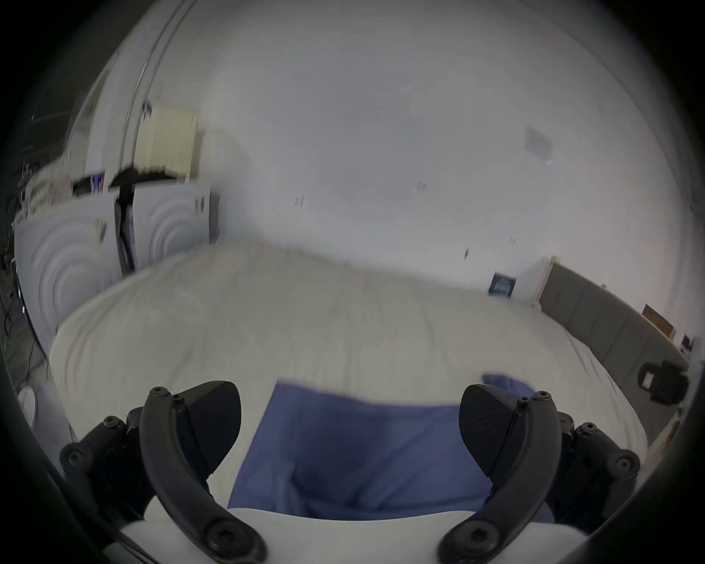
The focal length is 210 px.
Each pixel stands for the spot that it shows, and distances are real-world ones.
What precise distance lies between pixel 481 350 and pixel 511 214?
2.889 feet

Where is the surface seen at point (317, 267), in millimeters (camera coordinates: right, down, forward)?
(-160, -73, 940)

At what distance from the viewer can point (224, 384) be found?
0.251 feet

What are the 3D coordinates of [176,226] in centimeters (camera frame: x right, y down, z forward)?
(-96.6, -31.0, 84.8)

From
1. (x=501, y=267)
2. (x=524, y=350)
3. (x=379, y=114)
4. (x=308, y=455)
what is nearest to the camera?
(x=308, y=455)

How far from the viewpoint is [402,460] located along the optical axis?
24.8cm

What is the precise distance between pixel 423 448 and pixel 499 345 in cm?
47.7

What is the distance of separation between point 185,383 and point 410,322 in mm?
611

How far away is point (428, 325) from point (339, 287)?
34.9 cm

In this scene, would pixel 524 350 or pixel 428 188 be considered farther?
pixel 428 188

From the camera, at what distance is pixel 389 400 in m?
0.360

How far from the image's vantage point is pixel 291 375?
374mm

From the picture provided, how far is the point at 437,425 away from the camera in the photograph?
31.2 cm

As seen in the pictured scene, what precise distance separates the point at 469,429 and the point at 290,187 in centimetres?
126.8

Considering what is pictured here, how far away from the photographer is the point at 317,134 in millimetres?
960

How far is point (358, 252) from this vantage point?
45.99 inches

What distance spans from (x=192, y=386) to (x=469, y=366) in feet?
2.073

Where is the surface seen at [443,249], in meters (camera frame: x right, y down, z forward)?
(0.502, -0.188, 1.080)

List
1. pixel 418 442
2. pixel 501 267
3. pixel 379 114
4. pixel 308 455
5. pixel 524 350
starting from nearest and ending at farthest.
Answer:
pixel 308 455
pixel 418 442
pixel 524 350
pixel 379 114
pixel 501 267

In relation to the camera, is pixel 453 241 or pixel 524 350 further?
pixel 453 241

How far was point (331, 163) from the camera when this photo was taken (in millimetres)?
1014

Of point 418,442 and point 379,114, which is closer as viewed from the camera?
point 418,442

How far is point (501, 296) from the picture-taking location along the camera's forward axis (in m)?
1.058
